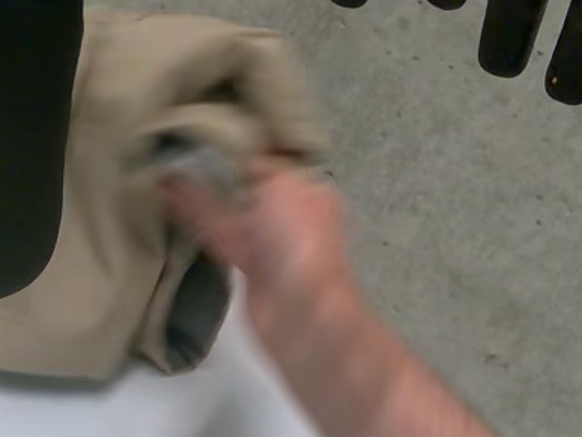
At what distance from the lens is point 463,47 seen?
25.00 inches

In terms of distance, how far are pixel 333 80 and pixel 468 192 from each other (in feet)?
0.663

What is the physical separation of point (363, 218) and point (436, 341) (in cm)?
16.9

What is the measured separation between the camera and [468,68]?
636 mm

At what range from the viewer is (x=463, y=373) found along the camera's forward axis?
0.678 m

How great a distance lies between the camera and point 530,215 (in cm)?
63.2

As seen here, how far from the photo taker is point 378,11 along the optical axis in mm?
663

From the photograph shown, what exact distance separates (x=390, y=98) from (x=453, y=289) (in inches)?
9.03

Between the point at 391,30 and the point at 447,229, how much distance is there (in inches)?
9.09

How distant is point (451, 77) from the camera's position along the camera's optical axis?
0.643 metres

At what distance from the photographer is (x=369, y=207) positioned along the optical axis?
69.3cm

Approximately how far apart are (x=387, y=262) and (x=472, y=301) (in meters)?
0.107

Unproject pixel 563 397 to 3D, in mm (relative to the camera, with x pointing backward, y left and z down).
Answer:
(-642, -306, 201)

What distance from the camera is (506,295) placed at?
2.134ft

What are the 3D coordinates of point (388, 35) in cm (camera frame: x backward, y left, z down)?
(-66.2, -11.0, -20.5)

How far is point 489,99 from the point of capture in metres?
0.632

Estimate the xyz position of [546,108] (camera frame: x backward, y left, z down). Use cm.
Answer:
(-61.3, -27.0, -11.6)

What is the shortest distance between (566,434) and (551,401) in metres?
0.042
